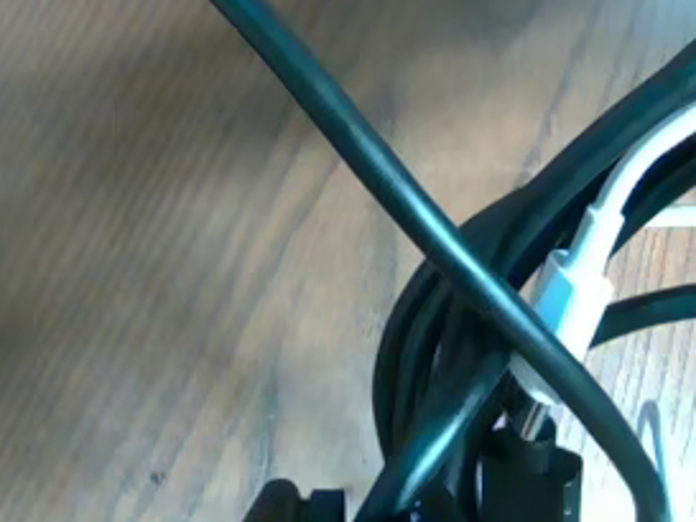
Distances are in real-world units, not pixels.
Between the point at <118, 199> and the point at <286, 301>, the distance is 2.5in.
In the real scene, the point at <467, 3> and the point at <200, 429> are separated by 7.6in, point to point.
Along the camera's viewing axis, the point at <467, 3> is 12.9in out.
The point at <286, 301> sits 10.9in from the camera.
